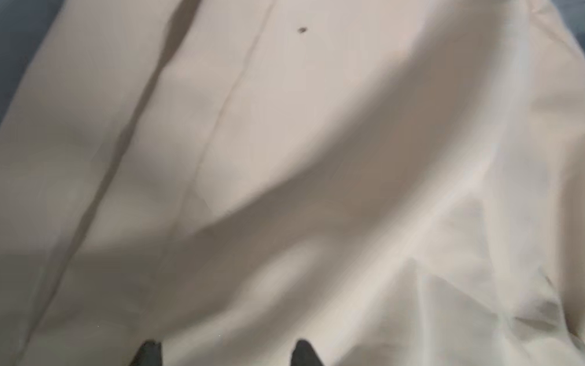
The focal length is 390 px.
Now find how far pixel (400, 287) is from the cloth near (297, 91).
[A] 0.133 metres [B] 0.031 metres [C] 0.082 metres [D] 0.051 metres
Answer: [C] 0.082 metres
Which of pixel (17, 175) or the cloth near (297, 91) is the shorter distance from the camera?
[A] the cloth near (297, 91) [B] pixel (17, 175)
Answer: [B] pixel (17, 175)
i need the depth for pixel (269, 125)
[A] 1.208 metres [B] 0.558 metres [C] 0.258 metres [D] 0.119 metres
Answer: [D] 0.119 metres
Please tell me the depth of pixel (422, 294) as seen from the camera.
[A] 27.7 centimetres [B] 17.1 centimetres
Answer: [B] 17.1 centimetres
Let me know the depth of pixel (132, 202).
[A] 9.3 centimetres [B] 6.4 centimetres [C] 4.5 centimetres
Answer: [A] 9.3 centimetres
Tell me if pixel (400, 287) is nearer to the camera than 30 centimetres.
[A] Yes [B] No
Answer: [A] Yes
